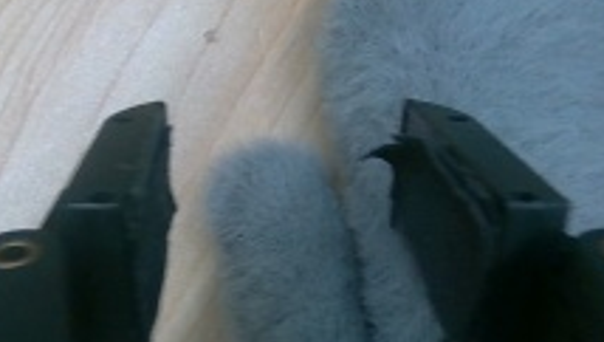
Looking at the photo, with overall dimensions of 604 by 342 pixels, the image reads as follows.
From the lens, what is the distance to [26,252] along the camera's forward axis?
0.072 m

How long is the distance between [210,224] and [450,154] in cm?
6.7

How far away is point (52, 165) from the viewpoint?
0.136m

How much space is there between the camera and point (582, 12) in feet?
0.394

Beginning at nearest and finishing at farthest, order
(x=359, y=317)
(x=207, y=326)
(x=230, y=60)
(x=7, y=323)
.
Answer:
(x=7, y=323) < (x=359, y=317) < (x=207, y=326) < (x=230, y=60)

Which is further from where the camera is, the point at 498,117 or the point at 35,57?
the point at 35,57

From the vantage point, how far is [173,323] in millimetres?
128

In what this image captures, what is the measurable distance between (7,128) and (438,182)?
0.337 ft

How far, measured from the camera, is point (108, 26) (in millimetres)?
152

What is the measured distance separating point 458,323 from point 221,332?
0.064 meters

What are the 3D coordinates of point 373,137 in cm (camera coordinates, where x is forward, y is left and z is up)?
(11.9, -1.3, 0.7)

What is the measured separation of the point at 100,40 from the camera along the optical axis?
0.492 feet

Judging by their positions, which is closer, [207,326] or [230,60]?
[207,326]

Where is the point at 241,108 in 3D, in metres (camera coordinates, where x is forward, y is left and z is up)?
(0.149, 0.015, 0.015)

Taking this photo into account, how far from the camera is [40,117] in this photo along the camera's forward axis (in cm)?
14.0

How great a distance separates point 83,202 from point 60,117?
7.5cm

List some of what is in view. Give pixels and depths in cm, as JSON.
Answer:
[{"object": "grey mitten", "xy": [492, 66], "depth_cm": 11.5}]

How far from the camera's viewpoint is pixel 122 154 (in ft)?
0.289
